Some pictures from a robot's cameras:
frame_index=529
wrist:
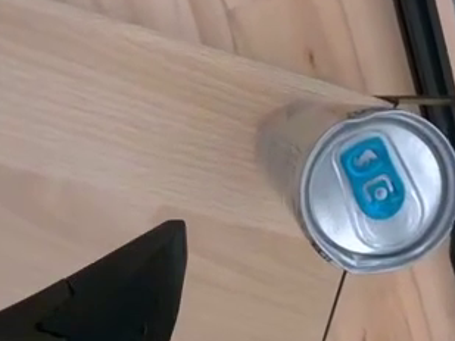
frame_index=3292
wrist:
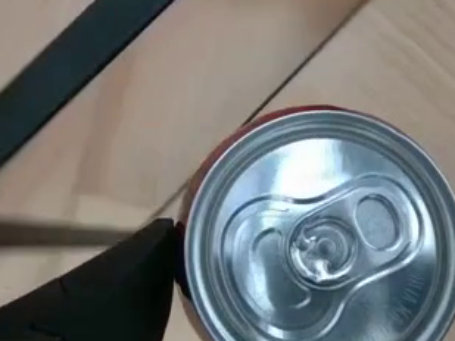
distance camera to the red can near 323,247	89 millimetres
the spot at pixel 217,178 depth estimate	91 millimetres
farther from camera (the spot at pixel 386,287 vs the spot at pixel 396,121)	The spot at pixel 396,121
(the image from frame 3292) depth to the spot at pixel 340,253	88 millimetres
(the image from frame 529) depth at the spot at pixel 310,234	148 millimetres
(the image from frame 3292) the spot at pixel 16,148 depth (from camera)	90 millimetres
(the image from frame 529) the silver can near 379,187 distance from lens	145 millimetres
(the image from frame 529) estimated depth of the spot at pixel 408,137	147 millimetres
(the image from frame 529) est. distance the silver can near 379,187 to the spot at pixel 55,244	204 millimetres
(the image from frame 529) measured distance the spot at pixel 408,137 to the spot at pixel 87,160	190 millimetres
